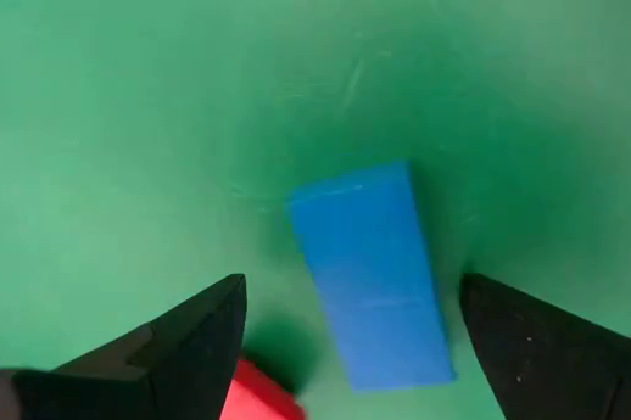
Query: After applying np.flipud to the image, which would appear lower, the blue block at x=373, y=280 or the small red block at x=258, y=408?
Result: the blue block
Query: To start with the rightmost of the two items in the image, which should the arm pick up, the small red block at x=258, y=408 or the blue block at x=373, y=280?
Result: the blue block
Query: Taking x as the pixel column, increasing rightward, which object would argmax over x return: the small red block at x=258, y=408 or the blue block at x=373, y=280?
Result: the blue block
